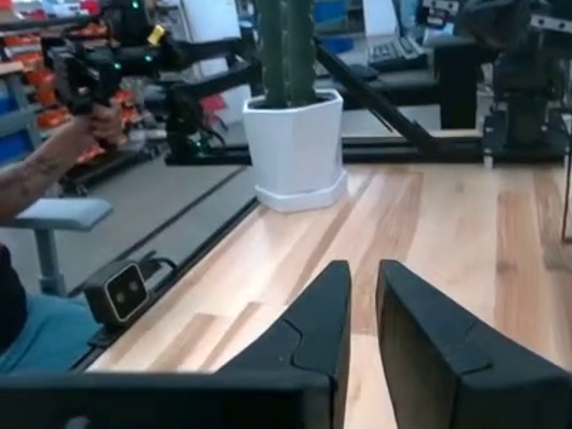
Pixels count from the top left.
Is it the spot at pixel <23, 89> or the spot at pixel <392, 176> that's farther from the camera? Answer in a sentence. Between the spot at pixel <23, 89> and the spot at pixel <392, 176>, the more distant from the lens is the spot at pixel <23, 89>.
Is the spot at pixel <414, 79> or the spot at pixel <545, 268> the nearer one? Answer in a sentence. The spot at pixel <414, 79> and the spot at pixel <545, 268> differ in depth, and the closer of them is the spot at pixel <545, 268>.
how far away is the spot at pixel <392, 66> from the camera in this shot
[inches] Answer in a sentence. From the viewpoint of this photo, the spot at pixel <392, 66> is 55.5 in away.
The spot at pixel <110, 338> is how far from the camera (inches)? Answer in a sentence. The image puts the spot at pixel <110, 338> at a depth of 17.1 in.
